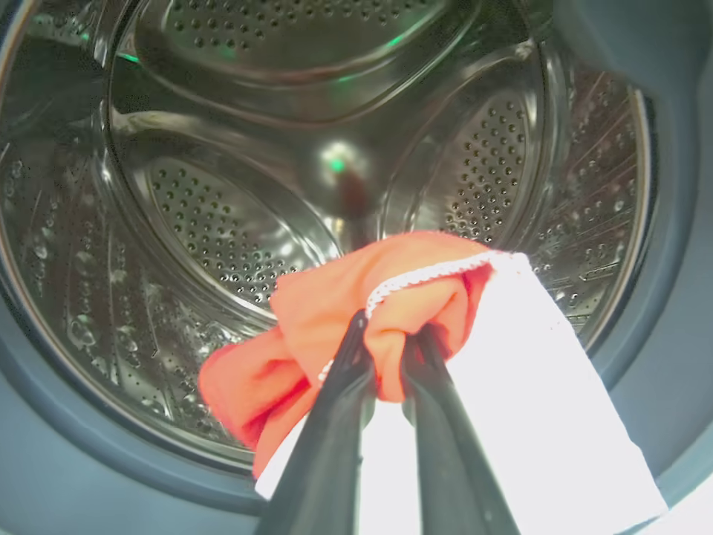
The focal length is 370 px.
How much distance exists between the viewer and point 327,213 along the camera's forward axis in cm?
42.2

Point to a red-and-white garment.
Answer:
[313,304]

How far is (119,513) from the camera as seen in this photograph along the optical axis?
0.188 metres

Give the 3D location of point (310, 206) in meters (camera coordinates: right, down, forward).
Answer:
(-0.052, -0.069, 0.420)

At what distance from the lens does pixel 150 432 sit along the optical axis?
9.29 inches

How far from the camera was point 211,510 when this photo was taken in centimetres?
22.1

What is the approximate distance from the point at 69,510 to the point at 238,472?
9.9 centimetres

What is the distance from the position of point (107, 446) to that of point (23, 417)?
50mm

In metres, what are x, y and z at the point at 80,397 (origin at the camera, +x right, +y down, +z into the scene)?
(-0.152, 0.072, 0.209)

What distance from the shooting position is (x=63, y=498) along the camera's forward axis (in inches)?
6.72

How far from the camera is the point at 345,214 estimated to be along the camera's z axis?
42.1 centimetres

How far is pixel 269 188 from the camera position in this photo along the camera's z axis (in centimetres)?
40.8

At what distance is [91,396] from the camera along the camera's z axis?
0.216 meters
